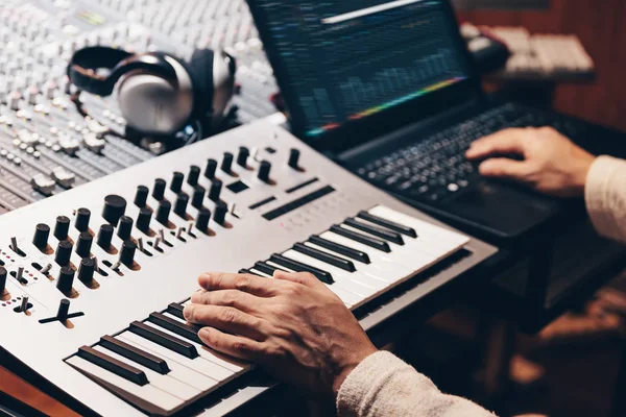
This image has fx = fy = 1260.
Say which is nearer to the lens: the headphone or the piano key at 128,386.
A) the piano key
B) the headphone
=> A
Please tell me the depth of the laptop keyboard as seen from the camera.
A) 146.6 cm
B) 71.1 cm
=> A
Give an estimate of the distance between the laptop keyboard at 447,154 and the headphone at 157,86.
A) 35.5 cm
B) 17.0 cm
C) 8.1 cm
=> A
how far away is the spot at 323,337 from the piano key at 128,386
A) 53.0 cm
B) 31.7 cm
C) 18.9 cm
D) 88.7 cm
=> C
distance camera the black piano key at 113,365
A) 58.6 cm
B) 34.1 cm
C) 100.7 cm
D) 173.1 cm
=> C
Taking depth into account, what's the distance between the spot at 126,244 and the black piano key at 113,365?
A) 8.4 cm
B) 15.2 cm
=> B
What distance separates the spot at 571,248 from the spot at 263,336?
A) 67.6 cm
B) 28.0 cm
C) 43.5 cm
=> A
which is nearer, the spot at 571,248 or the spot at 126,244
A) the spot at 571,248
B) the spot at 126,244
=> B
